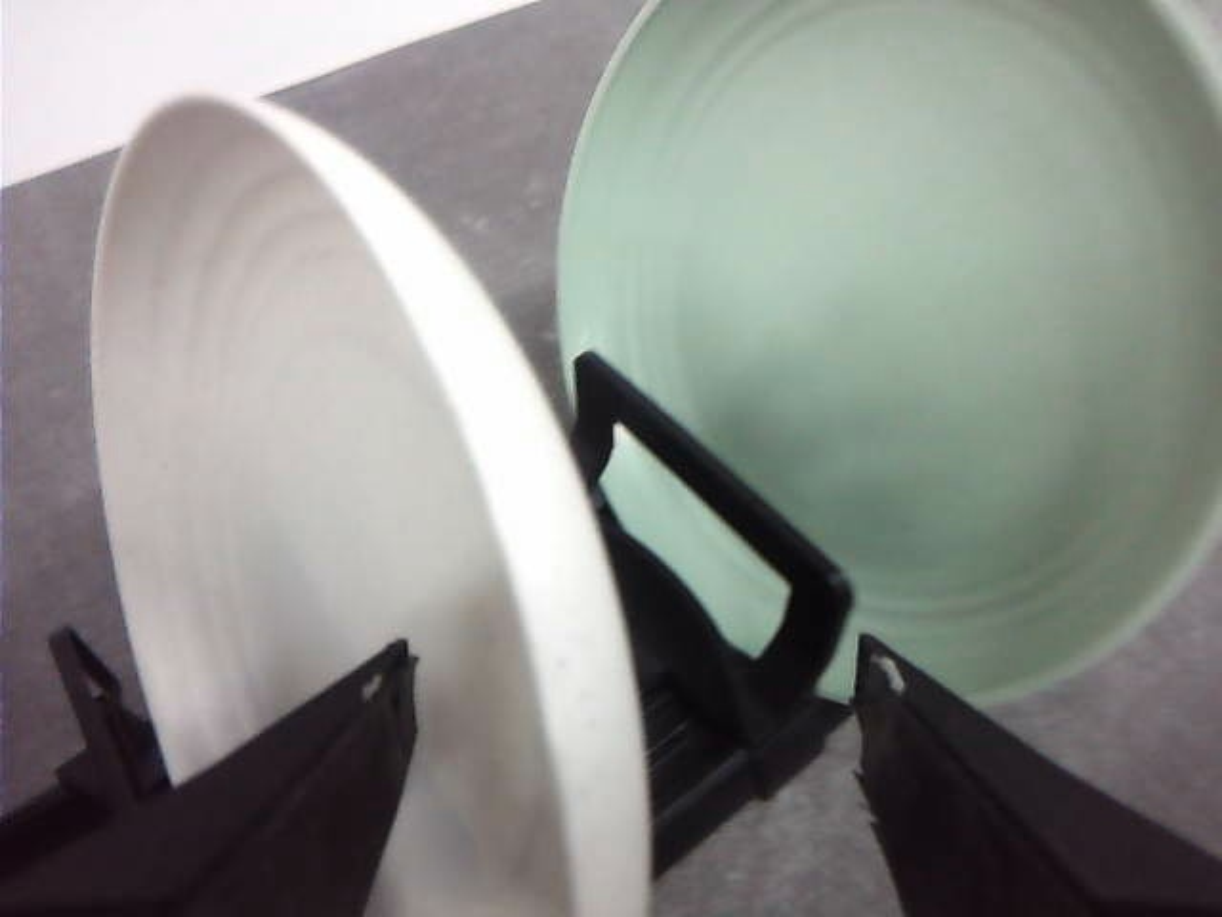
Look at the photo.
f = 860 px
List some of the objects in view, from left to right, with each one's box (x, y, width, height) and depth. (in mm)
1. white plate: [92, 99, 557, 818]; 188 mm
2. green plate: [559, 0, 663, 701]; 221 mm

